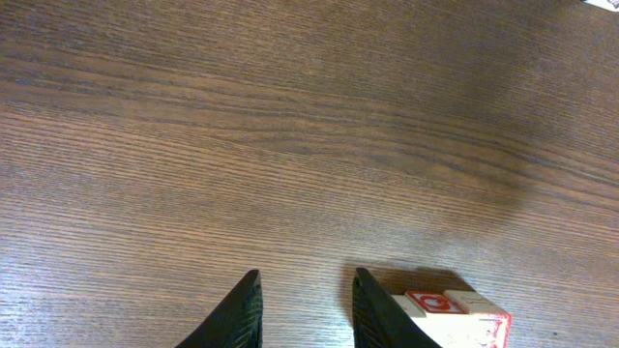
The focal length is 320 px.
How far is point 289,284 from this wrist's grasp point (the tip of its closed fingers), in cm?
11.0

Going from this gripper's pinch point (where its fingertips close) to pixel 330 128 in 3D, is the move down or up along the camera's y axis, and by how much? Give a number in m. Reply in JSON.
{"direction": "up", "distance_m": 0.063}

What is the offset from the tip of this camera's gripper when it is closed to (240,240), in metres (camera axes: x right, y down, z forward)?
(-0.041, 0.006, 0.094)

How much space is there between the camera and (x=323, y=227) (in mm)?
200

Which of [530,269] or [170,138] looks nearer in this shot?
[170,138]

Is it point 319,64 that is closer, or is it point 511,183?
point 319,64

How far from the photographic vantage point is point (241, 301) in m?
0.072

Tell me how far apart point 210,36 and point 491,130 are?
19.5 cm

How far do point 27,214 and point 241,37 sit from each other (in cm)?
14.9

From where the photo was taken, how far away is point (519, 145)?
8.88 inches

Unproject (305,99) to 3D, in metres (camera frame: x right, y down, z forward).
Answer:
(-0.003, -0.046, 0.190)

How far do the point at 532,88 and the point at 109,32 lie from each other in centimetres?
27.3

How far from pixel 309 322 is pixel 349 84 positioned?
0.155 m

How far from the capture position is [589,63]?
232 mm

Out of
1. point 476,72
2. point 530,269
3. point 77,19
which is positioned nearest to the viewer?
point 77,19

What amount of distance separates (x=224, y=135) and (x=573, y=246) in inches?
10.86

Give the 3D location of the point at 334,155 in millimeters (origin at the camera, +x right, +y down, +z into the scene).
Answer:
(15, -13, 197)

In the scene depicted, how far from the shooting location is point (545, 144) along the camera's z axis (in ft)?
0.756

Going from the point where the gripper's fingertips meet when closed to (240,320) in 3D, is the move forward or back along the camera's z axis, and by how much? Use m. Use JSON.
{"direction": "back", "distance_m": 0.028}

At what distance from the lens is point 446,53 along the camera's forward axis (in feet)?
0.678

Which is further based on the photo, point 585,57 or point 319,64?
point 585,57

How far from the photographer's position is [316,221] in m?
0.198

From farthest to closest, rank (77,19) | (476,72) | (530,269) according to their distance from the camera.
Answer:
(530,269) → (476,72) → (77,19)

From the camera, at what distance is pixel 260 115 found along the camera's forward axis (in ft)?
0.608

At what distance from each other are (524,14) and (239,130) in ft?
0.696

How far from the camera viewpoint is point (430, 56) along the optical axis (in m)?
0.204

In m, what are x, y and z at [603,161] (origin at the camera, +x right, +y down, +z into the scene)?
(0.230, -0.010, 0.244)
